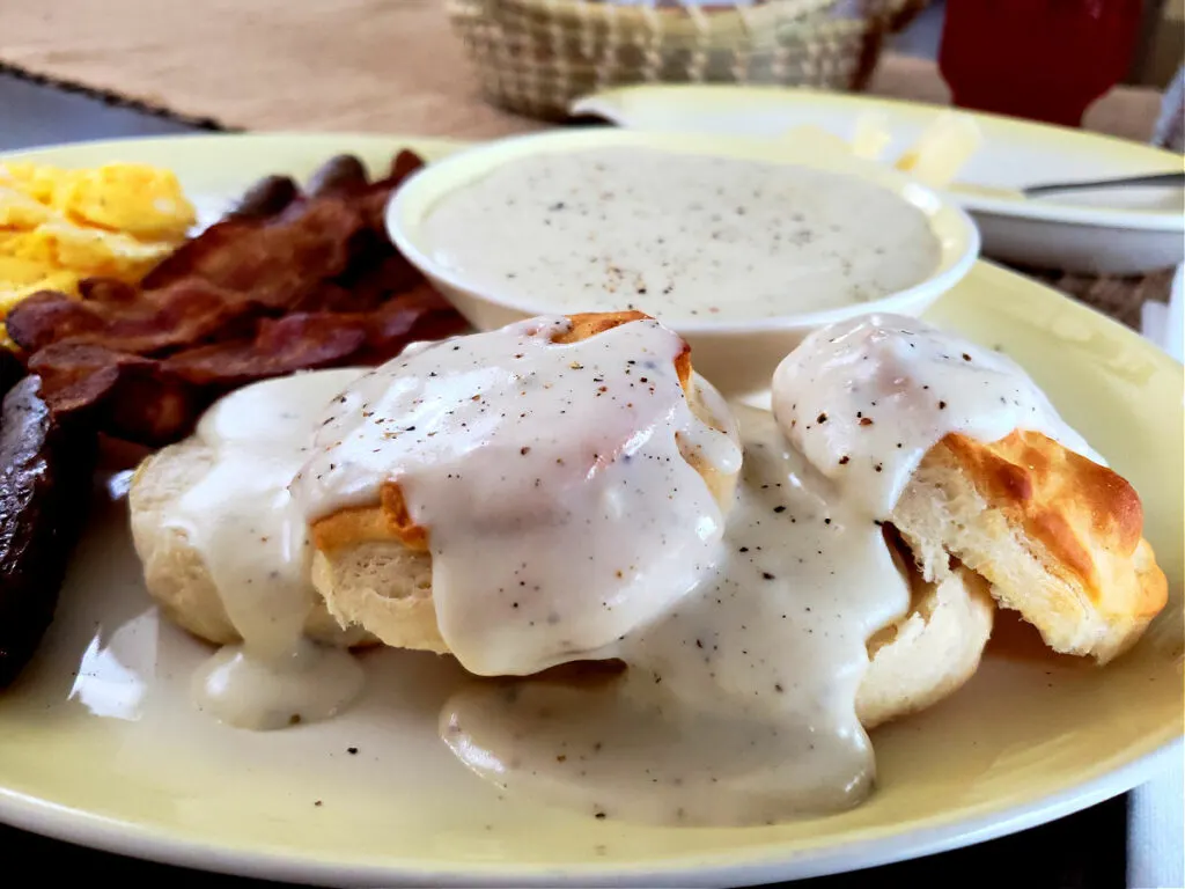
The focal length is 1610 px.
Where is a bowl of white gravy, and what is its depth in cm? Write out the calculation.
Location: (681, 237)
Edge pixels: (387, 218), (974, 256)
Apparent span = sqrt((974 - 387)**2 + (256 - 218)**2) = 588 px
Real span ~ 12.1 cm
Distance = focal length * real span / apparent span = 1610 * 12.1 / 588 = 33.1 cm
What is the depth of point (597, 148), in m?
0.375
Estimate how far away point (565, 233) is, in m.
0.332
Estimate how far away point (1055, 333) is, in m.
0.338
